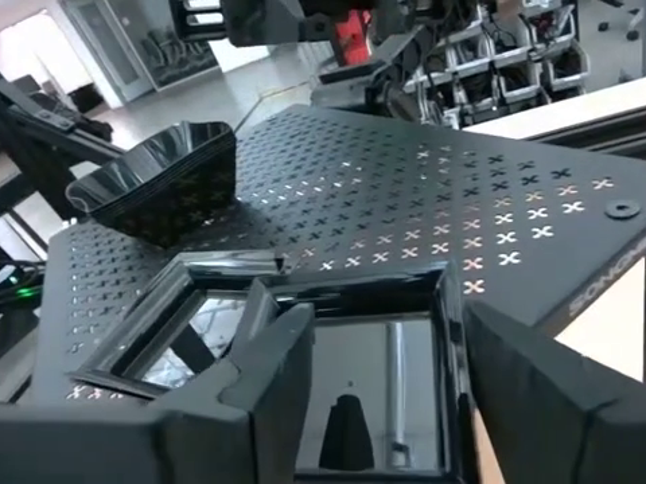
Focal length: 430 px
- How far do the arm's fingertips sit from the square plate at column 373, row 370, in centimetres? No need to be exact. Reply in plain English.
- The gap between the jaw tips and the square plate at column 373, row 370 is about 2 centimetres.
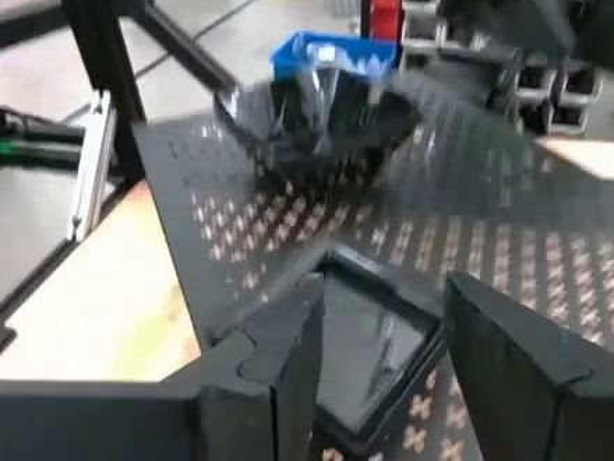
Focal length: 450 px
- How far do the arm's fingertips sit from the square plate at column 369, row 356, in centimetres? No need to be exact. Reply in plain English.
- The gap between the jaw tips and the square plate at column 369, row 356 is about 6 centimetres.
